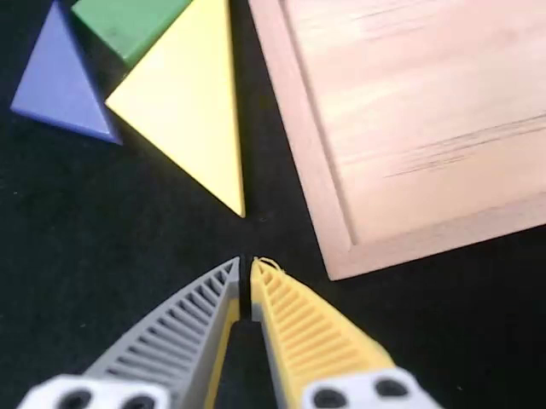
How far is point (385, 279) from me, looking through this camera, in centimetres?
13.3 centimetres.
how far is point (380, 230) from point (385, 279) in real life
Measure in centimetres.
Estimated: 1.7 centimetres.
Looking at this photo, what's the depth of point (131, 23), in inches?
Somewhere near 5.7 inches.
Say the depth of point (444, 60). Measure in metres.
Depth: 0.139 metres.
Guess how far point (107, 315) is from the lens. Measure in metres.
0.143 metres or so.
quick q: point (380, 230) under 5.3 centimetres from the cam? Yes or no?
No.
